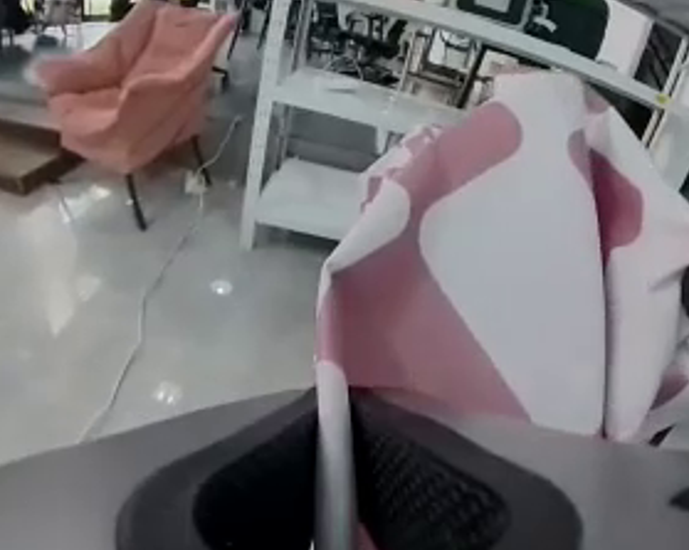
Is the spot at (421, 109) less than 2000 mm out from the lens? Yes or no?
Yes.

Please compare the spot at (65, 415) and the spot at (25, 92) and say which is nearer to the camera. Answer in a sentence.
Between the spot at (25, 92) and the spot at (65, 415), the nearer to the camera turns out to be the spot at (65, 415).

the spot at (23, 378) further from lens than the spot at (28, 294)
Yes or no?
No.

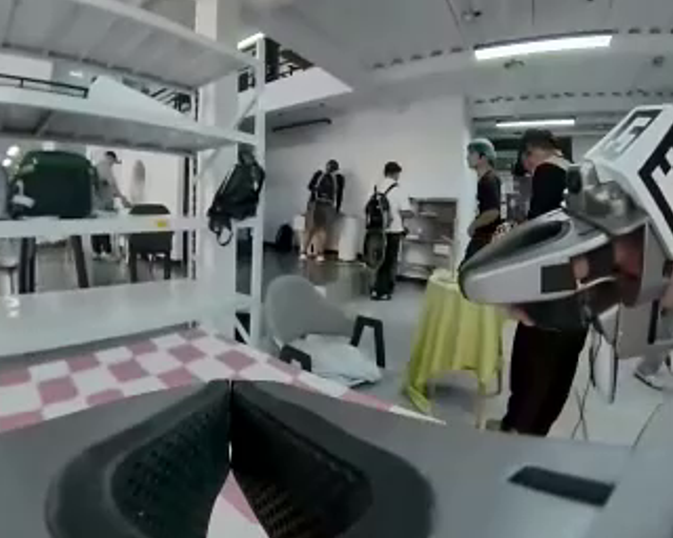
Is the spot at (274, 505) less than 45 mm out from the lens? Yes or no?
No.

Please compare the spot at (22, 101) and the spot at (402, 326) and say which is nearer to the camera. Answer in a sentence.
Between the spot at (402, 326) and the spot at (22, 101), the nearer to the camera turns out to be the spot at (22, 101).

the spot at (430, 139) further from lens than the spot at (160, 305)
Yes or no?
Yes.

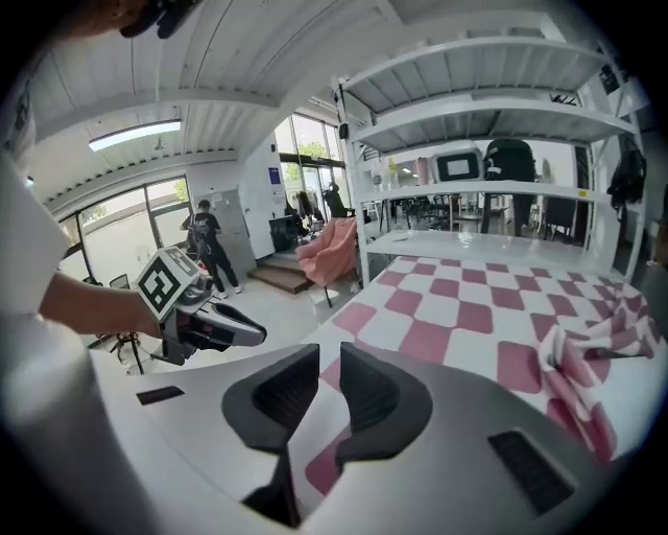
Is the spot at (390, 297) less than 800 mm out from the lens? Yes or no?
Yes.

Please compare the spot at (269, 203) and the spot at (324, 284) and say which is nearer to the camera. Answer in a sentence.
Between the spot at (324, 284) and the spot at (269, 203), the nearer to the camera turns out to be the spot at (324, 284).

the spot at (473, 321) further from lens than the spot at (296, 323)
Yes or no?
No.

